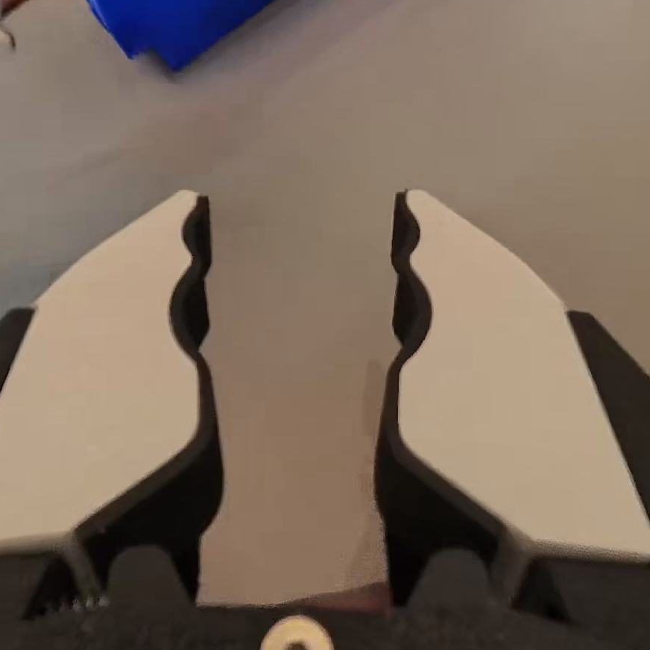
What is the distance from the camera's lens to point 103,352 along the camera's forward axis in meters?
0.08

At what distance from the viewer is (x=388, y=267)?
0.757ft

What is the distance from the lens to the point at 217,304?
25.8cm

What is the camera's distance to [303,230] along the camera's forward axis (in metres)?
0.26

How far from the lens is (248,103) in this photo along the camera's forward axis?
32.8 cm

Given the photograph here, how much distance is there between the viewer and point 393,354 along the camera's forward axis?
0.21 meters

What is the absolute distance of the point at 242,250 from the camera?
26.8cm

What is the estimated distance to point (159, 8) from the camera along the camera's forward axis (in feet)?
1.12

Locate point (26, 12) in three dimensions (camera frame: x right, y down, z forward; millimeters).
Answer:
(-311, -329, 571)

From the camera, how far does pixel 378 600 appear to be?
0.18 m
